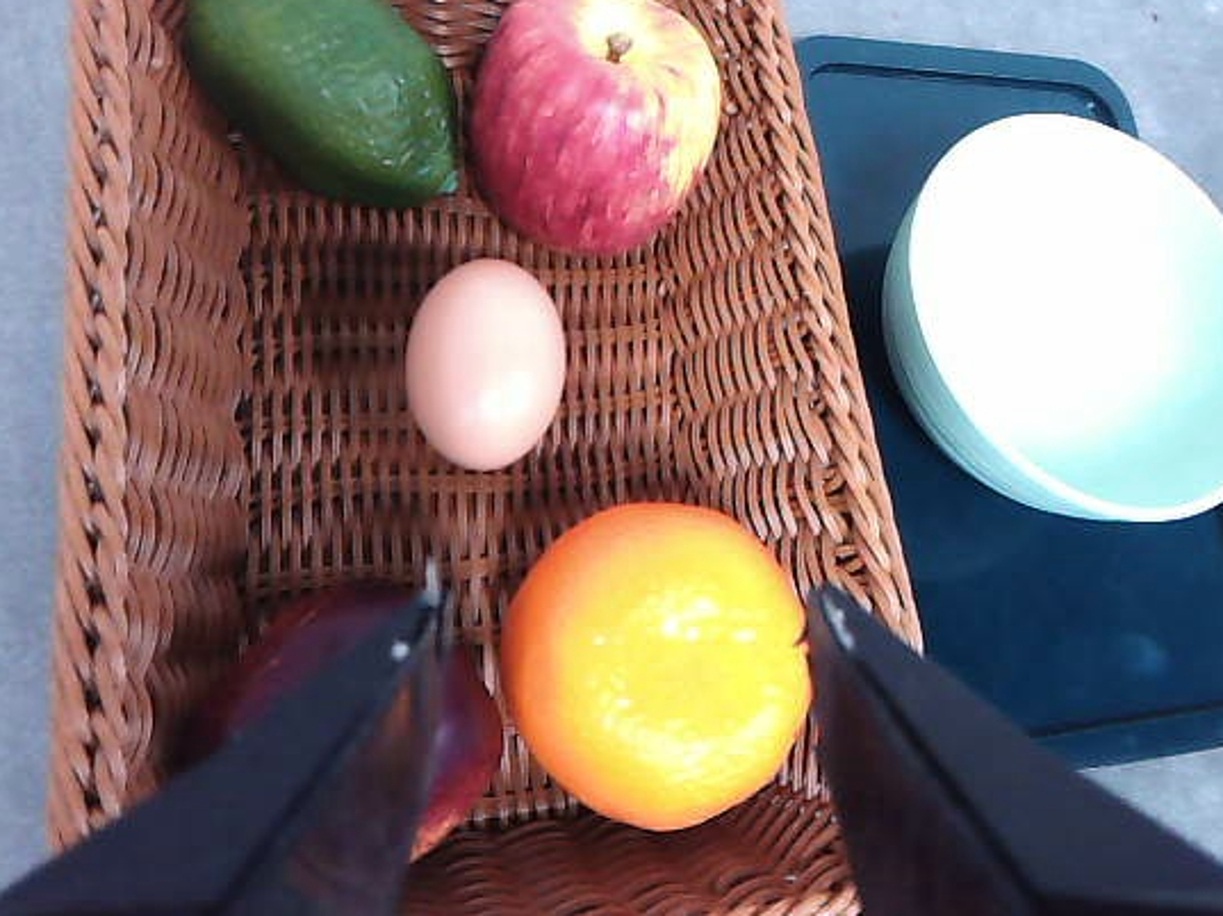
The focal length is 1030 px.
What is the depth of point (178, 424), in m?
0.252
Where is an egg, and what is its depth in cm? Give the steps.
Pixel: (486, 336)
Opposite edges: (486, 258), (486, 468)
Apparent span = 468 − 258 = 210 px
Actual span ≈ 5.8 cm
Distance from the camera = focal length × actual span ÷ apparent span = 1030 × 5.8 ÷ 210 = 28.4 cm
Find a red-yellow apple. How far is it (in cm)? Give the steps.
Pixel: (597, 92)
Opposite edges: (479, 74), (701, 163)
Apparent span = √((701 − 479)² + (163 − 74)²) = 239 px
Actual span ≈ 6.6 cm
Distance from the camera = focal length × actual span ÷ apparent span = 1030 × 6.6 ÷ 239 = 28.4 cm
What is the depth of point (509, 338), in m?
0.275
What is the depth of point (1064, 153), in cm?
36.5
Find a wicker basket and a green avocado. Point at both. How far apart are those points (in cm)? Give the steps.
Wicker basket: pixel (249, 463), depth ≈ 28.4 cm
Green avocado: pixel (299, 51), depth ≈ 26.9 cm
Offset across the image ≈ 11.0 cm
Depth offset = 28.4 − 26.9 = 1.5 cm
Straight-line distance = √(offset across the image² + depth offset²) = √(11.0² + 1.5²) = 11.1 cm
